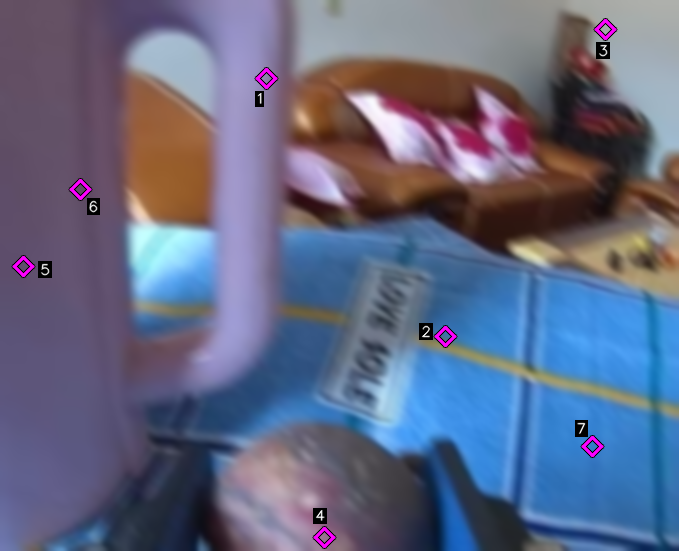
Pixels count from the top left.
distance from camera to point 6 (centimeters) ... 14.1
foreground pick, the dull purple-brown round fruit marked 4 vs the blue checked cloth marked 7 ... dull purple-brown round fruit
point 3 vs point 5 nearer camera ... point 5
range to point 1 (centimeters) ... 14.2
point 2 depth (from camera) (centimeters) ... 25.9
